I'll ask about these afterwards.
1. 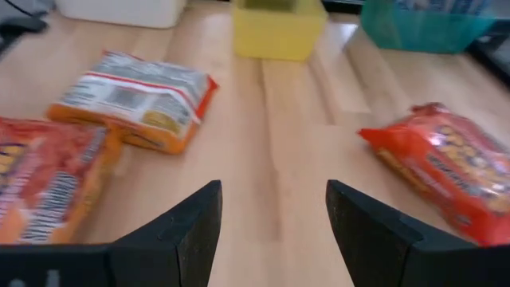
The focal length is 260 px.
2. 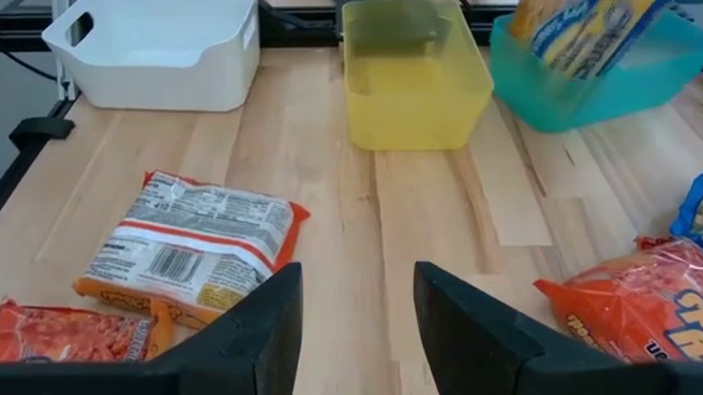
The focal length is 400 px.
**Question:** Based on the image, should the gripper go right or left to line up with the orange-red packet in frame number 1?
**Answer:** left

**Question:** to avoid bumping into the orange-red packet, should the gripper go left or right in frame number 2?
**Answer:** right

